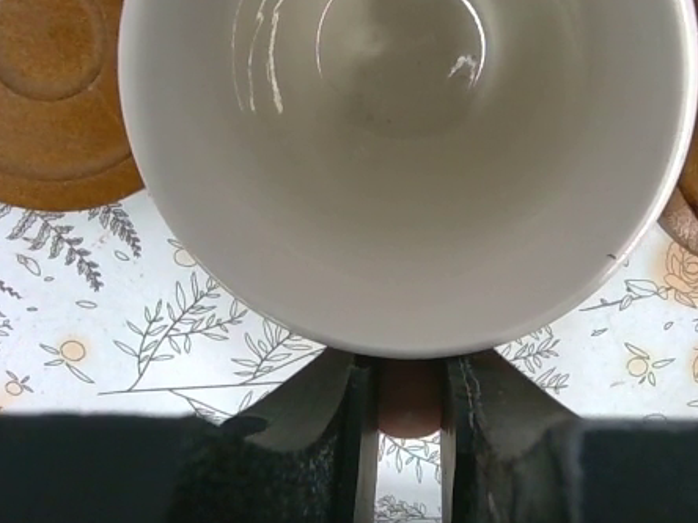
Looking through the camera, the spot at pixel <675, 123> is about 3.2 in away.
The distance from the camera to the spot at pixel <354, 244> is 4.4 in.
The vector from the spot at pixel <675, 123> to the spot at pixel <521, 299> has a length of 1.4 in.
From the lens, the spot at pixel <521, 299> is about 3.8 in away.
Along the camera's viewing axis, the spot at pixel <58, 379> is 9.3 in out.
